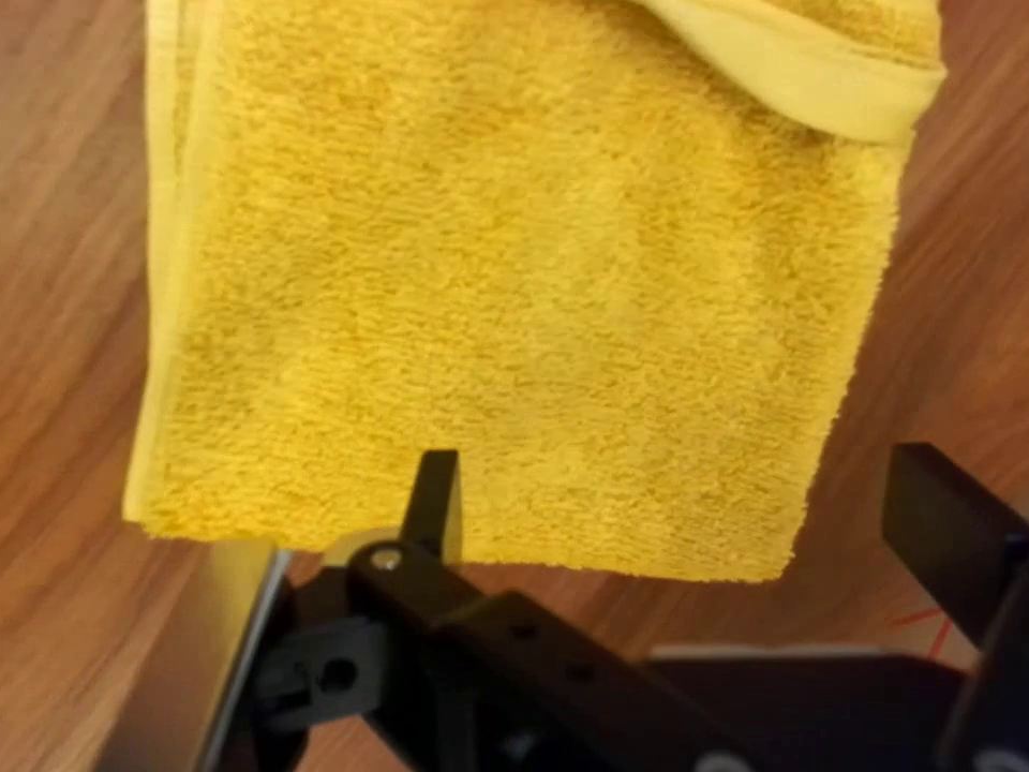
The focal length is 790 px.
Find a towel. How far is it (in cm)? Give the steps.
Position in the image: (519, 278)
Edges: (148, 259), (876, 293)
Apparent size = √((876 − 148)² + (293 − 259)²) = 729 px
True size ≈ 19.4 cm
Depth = focal length × true size / apparent size = 790 × 19.4 / 729 = 21.0 cm
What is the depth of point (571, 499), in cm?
23.3
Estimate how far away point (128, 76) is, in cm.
19.0
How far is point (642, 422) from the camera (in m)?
0.230
